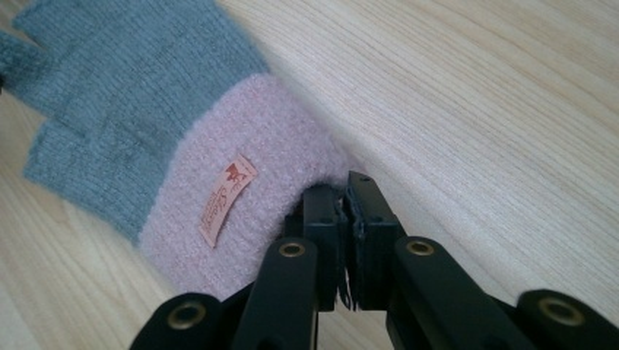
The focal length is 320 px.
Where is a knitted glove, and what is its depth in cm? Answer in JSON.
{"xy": [145, 78], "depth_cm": 15.6}
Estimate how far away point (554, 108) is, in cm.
15.3
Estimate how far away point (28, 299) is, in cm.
14.9
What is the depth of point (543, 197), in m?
0.142
